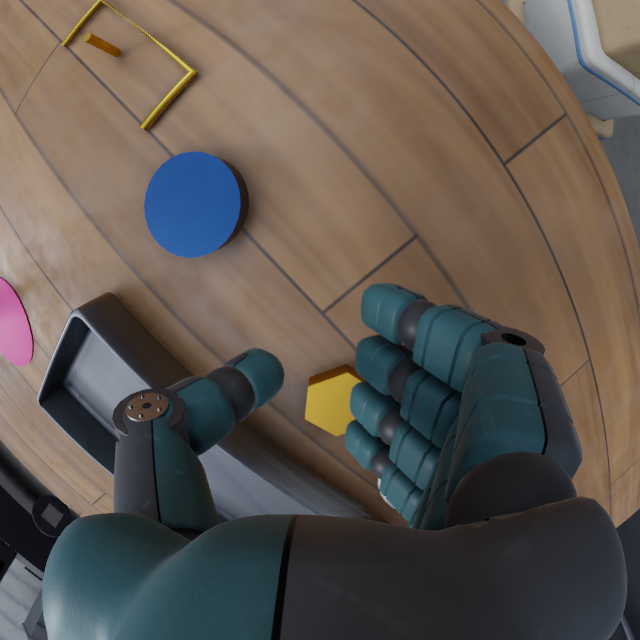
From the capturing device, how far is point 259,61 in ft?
0.534

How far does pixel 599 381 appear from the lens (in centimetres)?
25.1

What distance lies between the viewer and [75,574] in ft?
0.084

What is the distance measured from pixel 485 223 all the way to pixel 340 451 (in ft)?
0.781

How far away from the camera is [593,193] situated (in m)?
0.181

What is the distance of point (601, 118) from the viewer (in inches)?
16.27

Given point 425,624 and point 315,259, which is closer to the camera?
point 425,624

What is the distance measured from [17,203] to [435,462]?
41.0cm

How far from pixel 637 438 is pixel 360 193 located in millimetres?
576

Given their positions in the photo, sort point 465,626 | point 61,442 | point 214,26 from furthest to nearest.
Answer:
point 61,442, point 214,26, point 465,626

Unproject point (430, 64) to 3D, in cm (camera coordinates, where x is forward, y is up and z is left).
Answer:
(15.9, 18.0, -7.8)

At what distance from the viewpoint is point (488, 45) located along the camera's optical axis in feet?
0.479

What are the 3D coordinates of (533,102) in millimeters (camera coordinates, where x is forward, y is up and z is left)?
(160, 169, -166)

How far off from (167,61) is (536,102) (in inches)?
11.26

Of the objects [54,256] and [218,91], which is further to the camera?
[54,256]

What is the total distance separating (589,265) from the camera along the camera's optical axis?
0.205 metres

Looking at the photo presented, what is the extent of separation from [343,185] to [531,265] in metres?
0.163

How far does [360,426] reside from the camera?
17.6cm

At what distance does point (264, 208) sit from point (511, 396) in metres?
0.191

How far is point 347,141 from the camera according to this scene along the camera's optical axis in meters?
0.185

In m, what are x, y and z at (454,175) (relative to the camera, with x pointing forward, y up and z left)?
(0.190, 0.102, -0.095)

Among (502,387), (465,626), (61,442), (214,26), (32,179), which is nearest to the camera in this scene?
(465,626)

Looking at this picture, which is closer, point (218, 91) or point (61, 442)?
point (218, 91)
